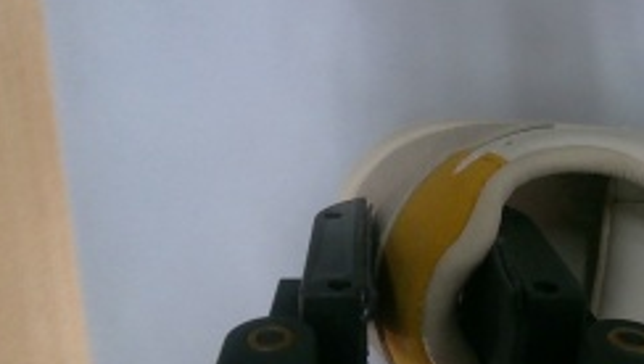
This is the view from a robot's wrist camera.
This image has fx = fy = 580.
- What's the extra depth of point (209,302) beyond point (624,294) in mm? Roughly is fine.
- Approx. 63 millimeters.
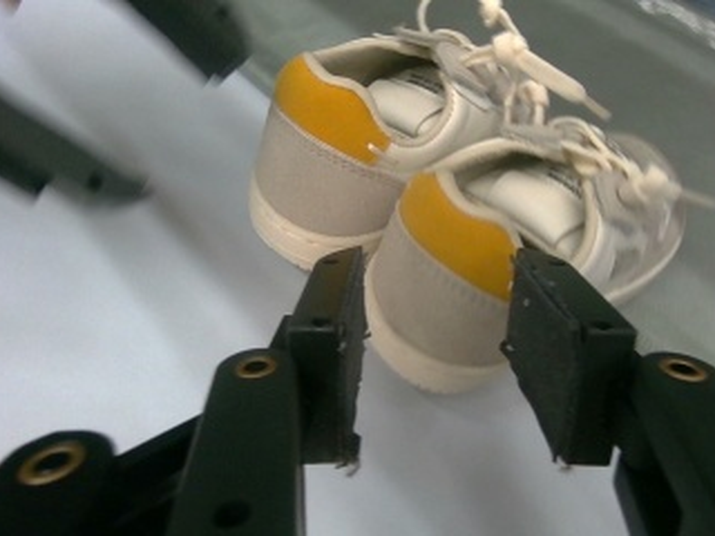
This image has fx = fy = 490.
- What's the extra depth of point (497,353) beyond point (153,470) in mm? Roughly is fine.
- Approx. 66 millimeters.
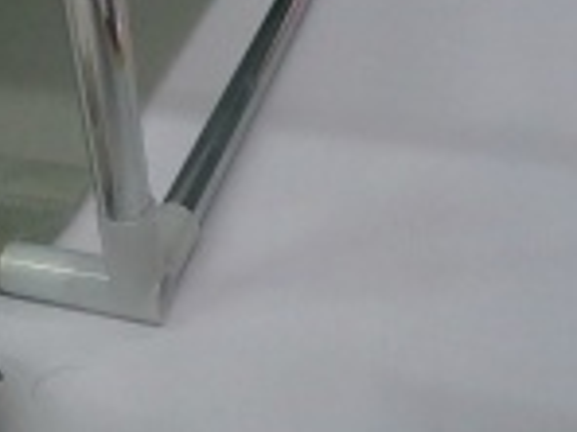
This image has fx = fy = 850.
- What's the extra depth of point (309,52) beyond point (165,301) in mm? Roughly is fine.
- Approx. 88 millimeters.
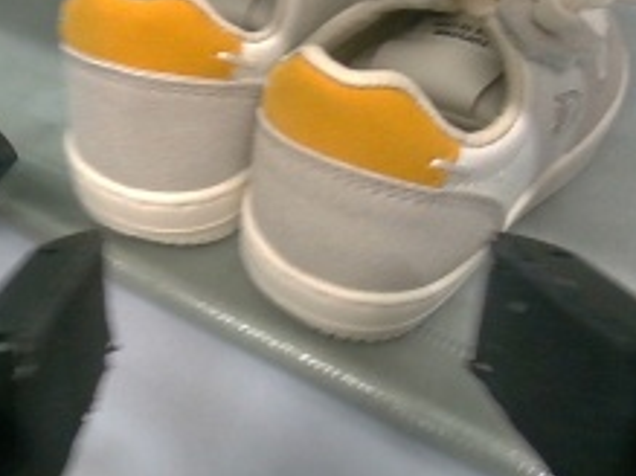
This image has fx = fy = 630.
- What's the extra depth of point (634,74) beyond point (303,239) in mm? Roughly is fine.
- Approx. 102 millimeters.
